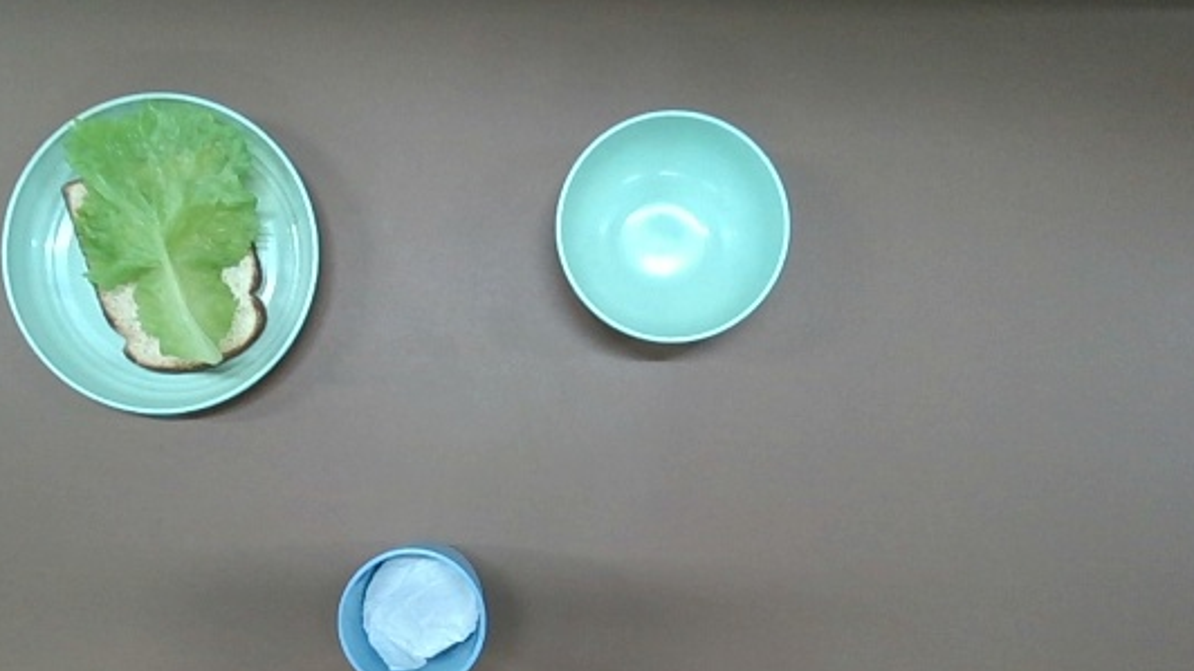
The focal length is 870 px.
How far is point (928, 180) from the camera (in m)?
0.545
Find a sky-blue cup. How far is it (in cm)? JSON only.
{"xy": [445, 667], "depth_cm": 49.4}
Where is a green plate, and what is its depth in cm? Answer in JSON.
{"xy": [57, 308], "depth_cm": 55.0}
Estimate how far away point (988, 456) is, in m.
0.550
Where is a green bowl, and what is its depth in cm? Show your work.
Location: (674, 218)
Endpoints: (557, 226), (788, 226)
Size in pixels = 788 - 557 = 231 px
Actual size ~ 13.3 cm
Depth = focal length * actual size / size in pixels = 870 * 13.3 / 231 = 50.1 cm
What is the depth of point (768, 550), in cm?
55.5
